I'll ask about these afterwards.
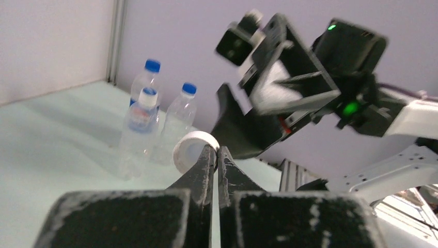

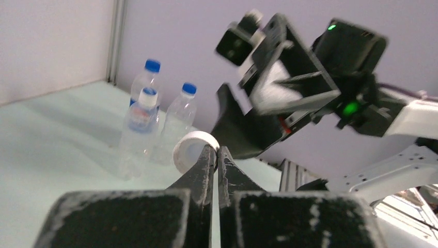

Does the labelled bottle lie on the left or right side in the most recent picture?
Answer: left
